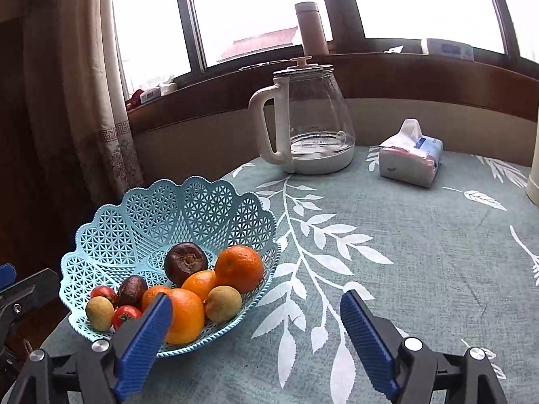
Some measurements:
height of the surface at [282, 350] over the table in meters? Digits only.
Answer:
0.000
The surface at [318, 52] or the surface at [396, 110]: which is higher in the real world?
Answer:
surface at [318, 52]
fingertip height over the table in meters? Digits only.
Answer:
0.068
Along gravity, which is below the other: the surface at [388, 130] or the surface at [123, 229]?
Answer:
surface at [388, 130]
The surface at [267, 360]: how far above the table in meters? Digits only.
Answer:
0.000
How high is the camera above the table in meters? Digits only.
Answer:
0.169
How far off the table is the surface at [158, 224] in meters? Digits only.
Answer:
0.035
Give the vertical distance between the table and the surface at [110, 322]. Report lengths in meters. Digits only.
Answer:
0.039
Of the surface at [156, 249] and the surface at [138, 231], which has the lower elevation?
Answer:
surface at [156, 249]
